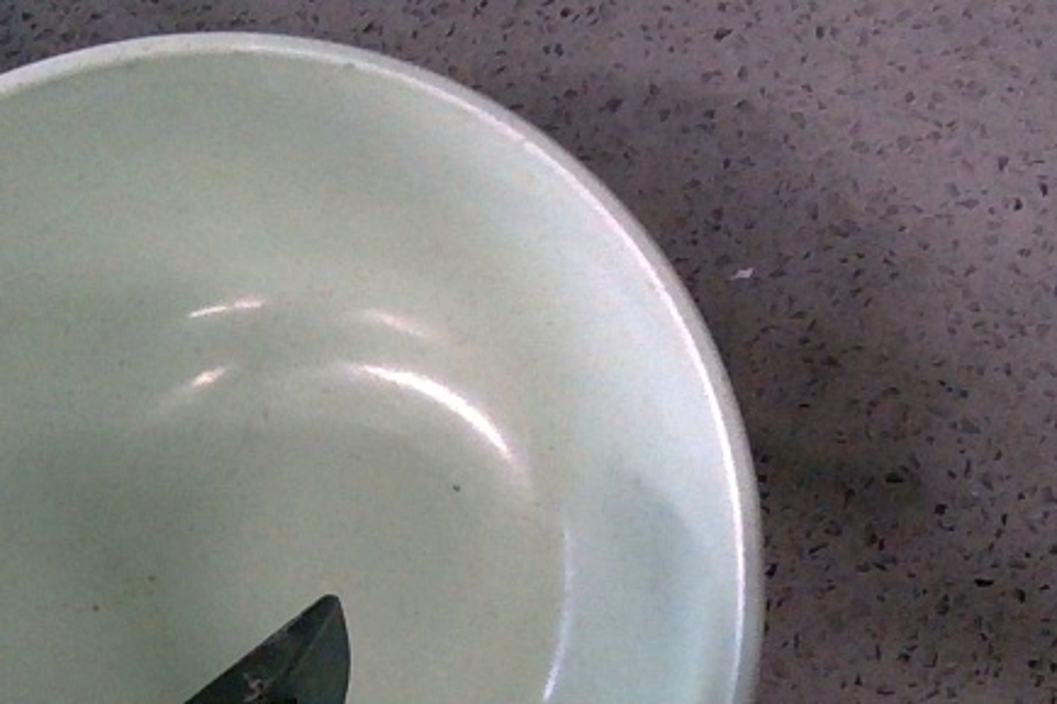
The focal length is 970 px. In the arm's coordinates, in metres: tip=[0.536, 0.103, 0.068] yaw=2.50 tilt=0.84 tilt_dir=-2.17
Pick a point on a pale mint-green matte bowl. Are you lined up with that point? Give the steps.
Pale mint-green matte bowl: at (249, 327)
Spot straight below the gripper: (719, 625)
Offset right in the picture ≈ -0.074 m
Offset up in the picture ≈ 0.050 m
Picture right, in the arm's axes = (cos(yaw), sin(yaw)) = (cos(2.50), sin(2.50)) = (-0.801, 0.598)
Picture up, in the arm's axes = (-sin(yaw), cos(yaw)) = (-0.598, -0.801)
Move = offset right × picture right + offset up × picture up = -0.074 × (-0.801, 0.598) + 0.050 × (-0.598, -0.801) = (0.029, -0.084) m
New position = tip + move = (0.536, 0.103) + (0.029, -0.084) = (0.565, 0.019) m
Length of the move = √(0.029² + (-0.084)²) = 0.089 m
Lined up (within 0.02 m)? 0.089 ≥ 0.02, so no
